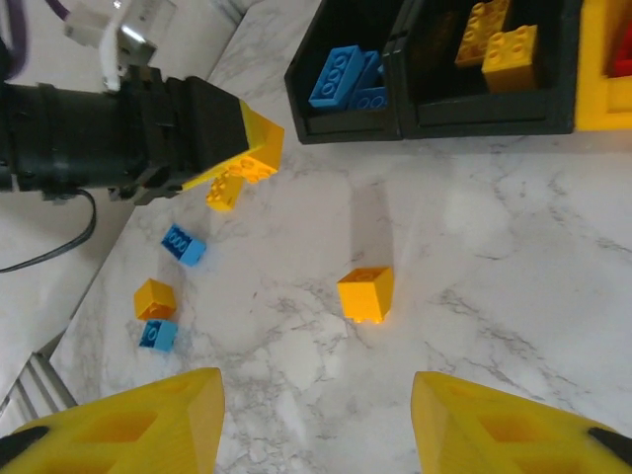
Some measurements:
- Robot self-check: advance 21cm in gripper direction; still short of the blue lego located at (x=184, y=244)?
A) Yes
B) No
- A
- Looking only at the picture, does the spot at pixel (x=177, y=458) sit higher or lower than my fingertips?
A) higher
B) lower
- B
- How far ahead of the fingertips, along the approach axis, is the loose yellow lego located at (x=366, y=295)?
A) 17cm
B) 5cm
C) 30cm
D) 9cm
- A
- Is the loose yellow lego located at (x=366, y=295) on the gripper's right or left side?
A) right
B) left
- A
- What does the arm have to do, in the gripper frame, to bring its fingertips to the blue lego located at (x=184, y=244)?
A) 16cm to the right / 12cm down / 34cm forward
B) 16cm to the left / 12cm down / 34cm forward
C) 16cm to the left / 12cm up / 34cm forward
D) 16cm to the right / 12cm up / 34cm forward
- B
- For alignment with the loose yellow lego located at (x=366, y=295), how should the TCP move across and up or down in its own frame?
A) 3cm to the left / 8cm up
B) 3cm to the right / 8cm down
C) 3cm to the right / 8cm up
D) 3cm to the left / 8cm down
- B
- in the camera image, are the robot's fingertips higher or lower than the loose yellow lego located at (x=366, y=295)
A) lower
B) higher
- A
